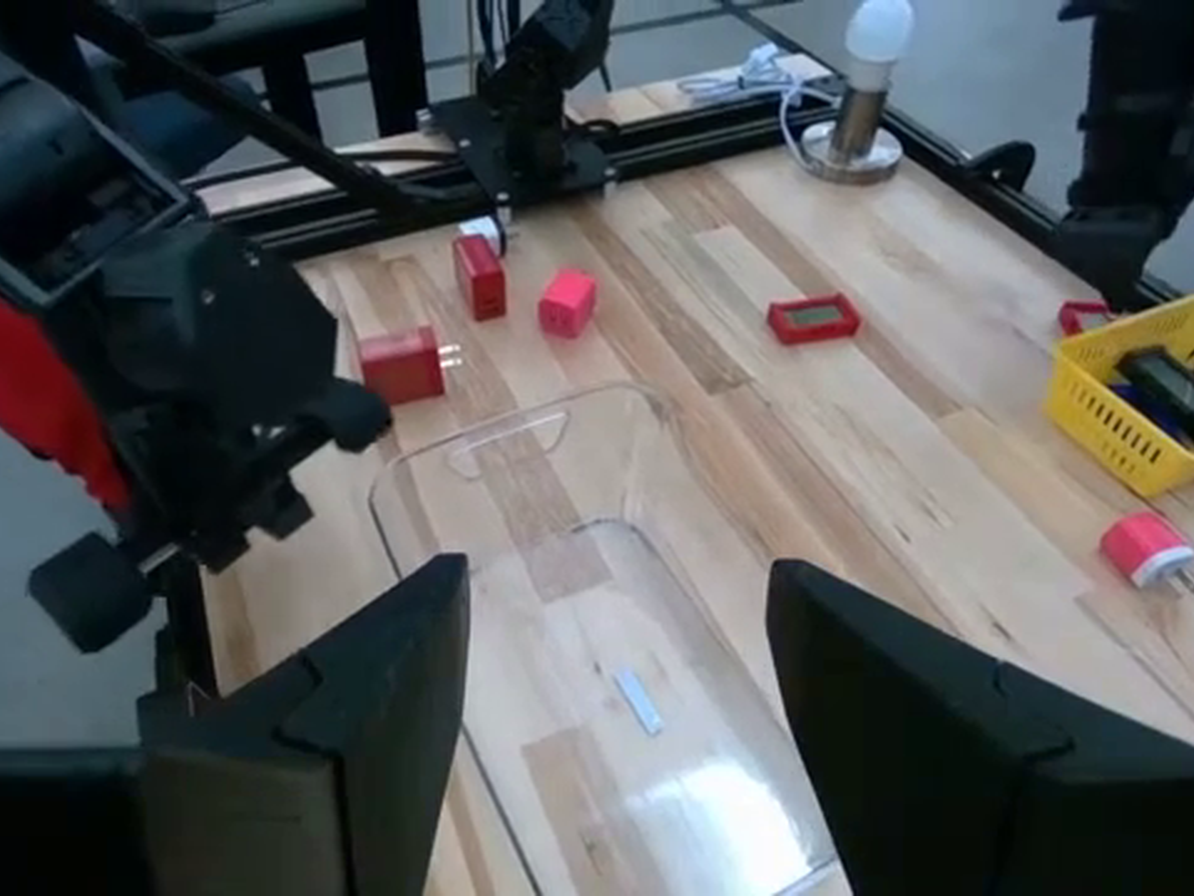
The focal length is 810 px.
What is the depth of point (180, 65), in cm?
57.0
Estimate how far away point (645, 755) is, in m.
0.42
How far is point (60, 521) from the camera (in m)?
1.65
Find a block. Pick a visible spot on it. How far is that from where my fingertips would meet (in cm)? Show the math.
Where the fingertips would meet: at (626, 590), depth ≈ 10.9 cm
Block: at (570, 294), depth ≈ 62.6 cm
Ahead = object depth - fingertip depth = 62.6 - 10.9 = 51.7 cm
Right of the fingertips ≈ 0.7 cm
Down from the fingertips ≈ -14.0 cm
Total distance = √(ahead² + right² + down²) = √(51.7² + 0.7² + (-14.0)²) = 53.6 cm
